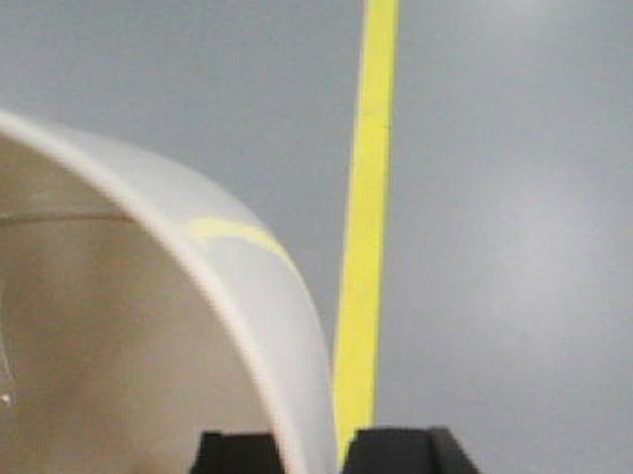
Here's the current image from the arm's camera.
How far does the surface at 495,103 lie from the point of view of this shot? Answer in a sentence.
Along the camera's viewing axis, the surface at 495,103 is 1.51 m out.

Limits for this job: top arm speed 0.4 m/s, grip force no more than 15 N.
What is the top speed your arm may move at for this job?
0.4 m/s

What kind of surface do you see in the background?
A smooth, shiny grey floor

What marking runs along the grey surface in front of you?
A straight yellow stripe

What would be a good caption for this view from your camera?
A pale, round-rimmed container is seen close up above a grey floor, with dark gripper tips at the bottom edge.

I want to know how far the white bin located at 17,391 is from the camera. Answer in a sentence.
The distance between the lens and the white bin located at 17,391 is 0.20 m.

